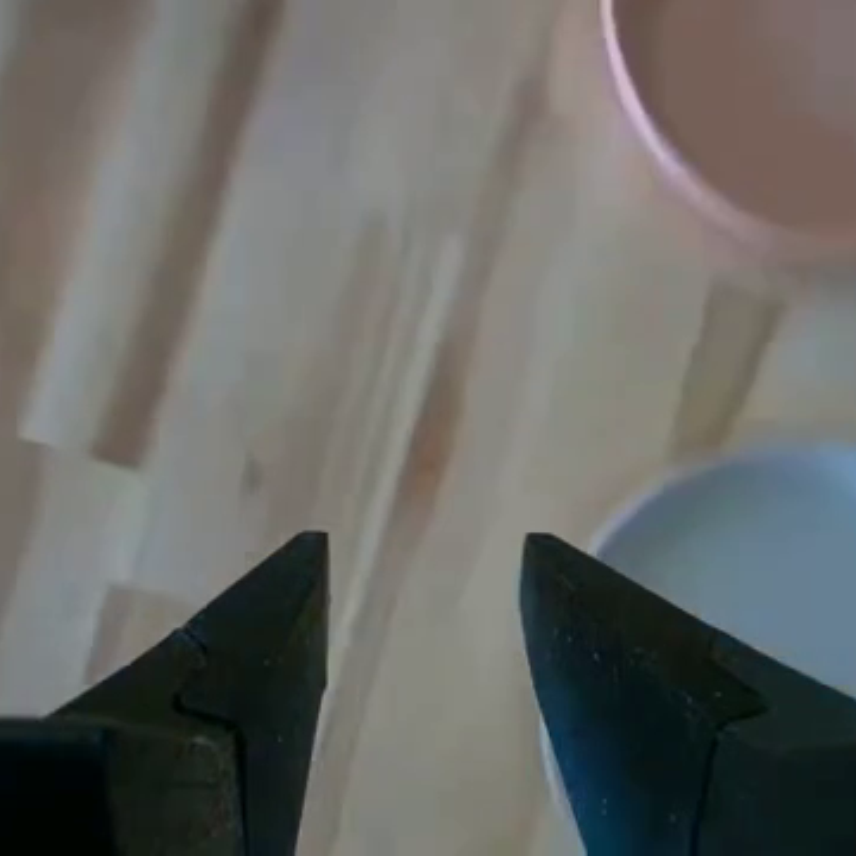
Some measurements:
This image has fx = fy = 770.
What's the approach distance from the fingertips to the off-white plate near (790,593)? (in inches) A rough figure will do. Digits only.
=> 7
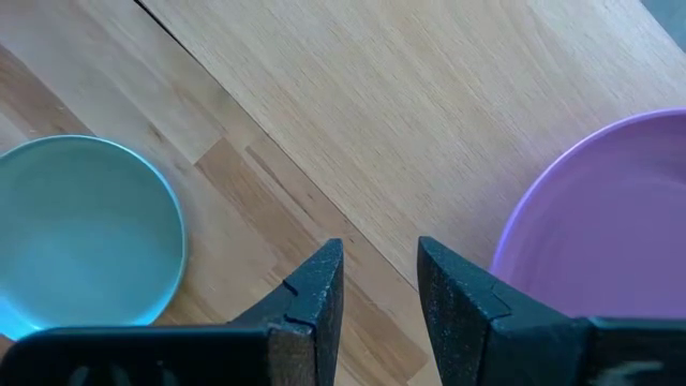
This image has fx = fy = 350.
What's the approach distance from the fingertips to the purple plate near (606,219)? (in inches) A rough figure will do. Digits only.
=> 3
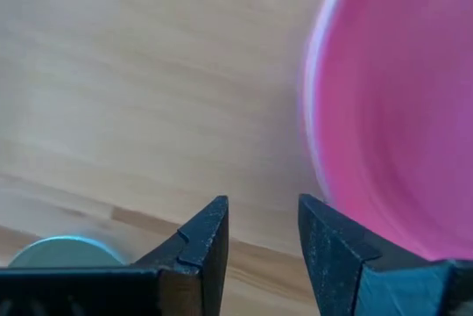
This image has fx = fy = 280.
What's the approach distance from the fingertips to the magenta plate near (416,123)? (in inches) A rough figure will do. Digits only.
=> 2
